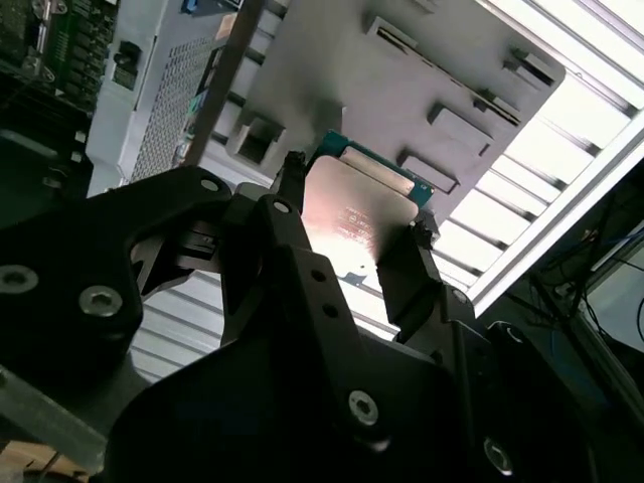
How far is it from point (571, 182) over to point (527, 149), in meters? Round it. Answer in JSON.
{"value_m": 0.06}

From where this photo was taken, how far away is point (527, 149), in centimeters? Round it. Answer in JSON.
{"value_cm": 36}

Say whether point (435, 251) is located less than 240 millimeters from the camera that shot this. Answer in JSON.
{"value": false}

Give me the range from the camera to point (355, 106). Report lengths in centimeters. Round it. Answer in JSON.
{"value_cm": 34}

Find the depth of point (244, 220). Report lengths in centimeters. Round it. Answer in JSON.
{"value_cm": 11}

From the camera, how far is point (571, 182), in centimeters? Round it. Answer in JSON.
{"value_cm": 37}

